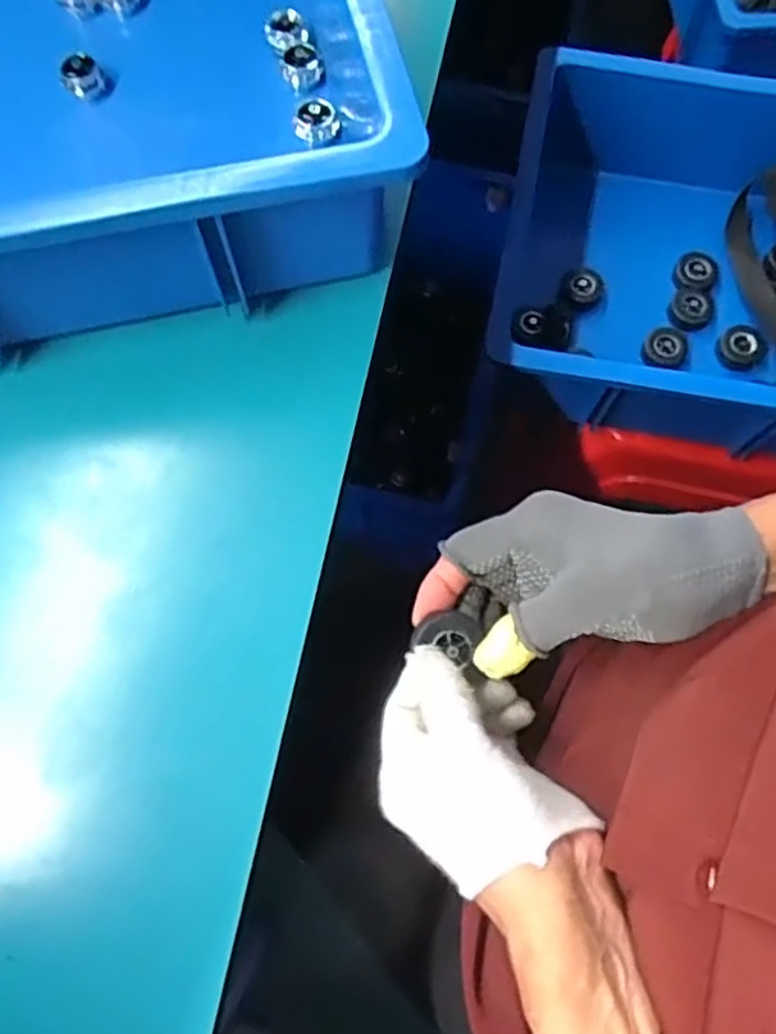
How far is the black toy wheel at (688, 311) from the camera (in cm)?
65.6
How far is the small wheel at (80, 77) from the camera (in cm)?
41.4
